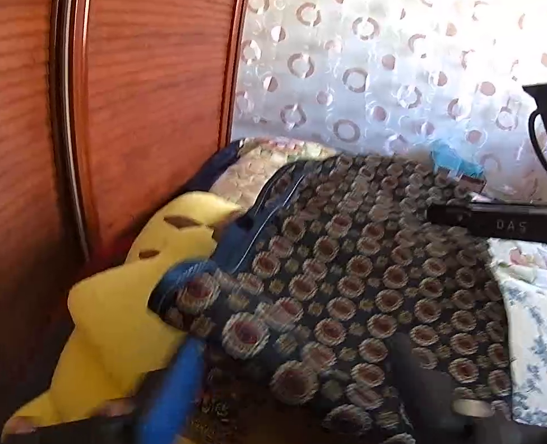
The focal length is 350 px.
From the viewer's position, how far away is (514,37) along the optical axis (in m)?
1.418

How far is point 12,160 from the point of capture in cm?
37.4

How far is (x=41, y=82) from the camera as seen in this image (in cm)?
38.3

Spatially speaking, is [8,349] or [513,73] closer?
[8,349]

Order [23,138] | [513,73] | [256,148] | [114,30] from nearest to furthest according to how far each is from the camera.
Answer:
[23,138], [114,30], [256,148], [513,73]

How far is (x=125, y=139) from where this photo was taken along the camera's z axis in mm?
606

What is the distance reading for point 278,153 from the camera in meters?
1.218

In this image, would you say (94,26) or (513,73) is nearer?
(94,26)

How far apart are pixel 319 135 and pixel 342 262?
1.926 meters

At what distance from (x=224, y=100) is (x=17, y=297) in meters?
0.858

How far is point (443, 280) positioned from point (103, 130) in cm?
56.0

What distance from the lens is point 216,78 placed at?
3.175ft

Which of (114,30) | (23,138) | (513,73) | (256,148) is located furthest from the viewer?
(513,73)

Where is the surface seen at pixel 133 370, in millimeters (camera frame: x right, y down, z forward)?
(-107, 109, 227)

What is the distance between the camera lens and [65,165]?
0.462 metres

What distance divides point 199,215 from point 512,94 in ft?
6.626

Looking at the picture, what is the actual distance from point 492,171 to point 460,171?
283 mm

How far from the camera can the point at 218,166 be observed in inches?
41.80

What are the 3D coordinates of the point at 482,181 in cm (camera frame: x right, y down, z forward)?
(120.3, -26.2, 173.4)

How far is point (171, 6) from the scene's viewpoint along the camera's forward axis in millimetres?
604

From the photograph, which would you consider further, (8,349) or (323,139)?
(323,139)

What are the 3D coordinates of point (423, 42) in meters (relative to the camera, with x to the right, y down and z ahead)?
(0.814, -1.027, 1.621)

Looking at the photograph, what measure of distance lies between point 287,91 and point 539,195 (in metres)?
1.743
